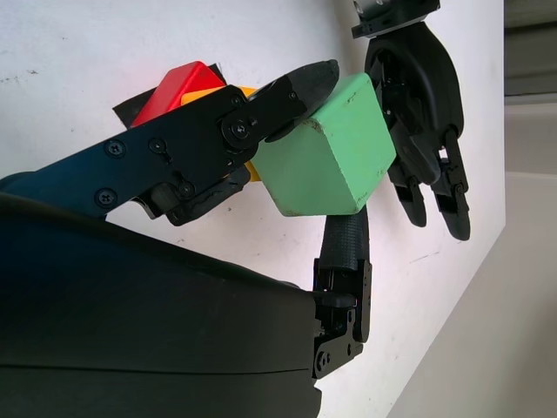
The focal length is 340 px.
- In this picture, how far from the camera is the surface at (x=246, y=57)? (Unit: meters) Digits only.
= 0.281
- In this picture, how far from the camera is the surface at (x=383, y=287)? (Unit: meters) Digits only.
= 0.508
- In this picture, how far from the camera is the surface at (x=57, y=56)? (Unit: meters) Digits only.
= 0.196
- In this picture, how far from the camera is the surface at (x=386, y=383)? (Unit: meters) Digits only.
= 0.580
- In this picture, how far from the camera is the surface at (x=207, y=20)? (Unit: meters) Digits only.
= 0.253
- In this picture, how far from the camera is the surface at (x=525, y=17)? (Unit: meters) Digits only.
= 1.602
